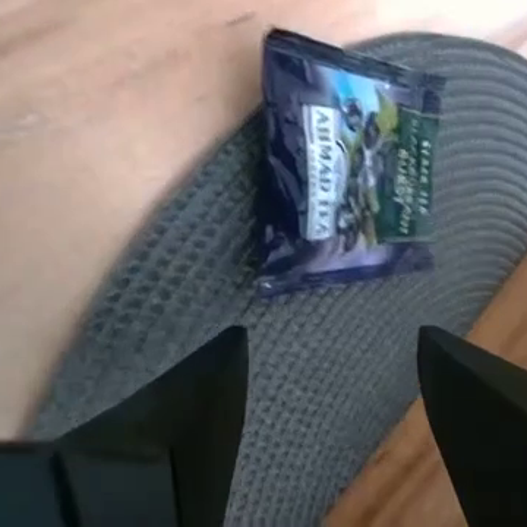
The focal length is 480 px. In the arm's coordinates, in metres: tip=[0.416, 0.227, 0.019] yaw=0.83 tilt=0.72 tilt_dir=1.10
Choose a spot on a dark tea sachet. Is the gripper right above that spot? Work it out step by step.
Dark tea sachet: pixel (352, 104)
Going straight down, the gripper lands at: (265, 324)
Offset right in the image ≈ 0.021 m
Offset up in the image ≈ 0.059 m
Image right, in the arm's axes = (cos(yaw), sin(yaw)) = (cos(0.83), sin(0.83)) = (0.675, 0.738)
Image up, in the arm's axes = (-sin(yaw), cos(yaw)) = (-0.738, 0.675)
Move = offset right · image right + offset up · image up = 0.021 · (0.675, 0.738) + 0.059 · (-0.738, 0.675) = (-0.029, 0.055) m
Target = tip + move = (0.416, 0.227) + (-0.029, 0.055) = (0.387, 0.282) m
Length of the move = √((-0.029)² + 0.055²) = 0.062 m
Lined up (within 0.02 m)? 0.062 ≥ 0.02, so no
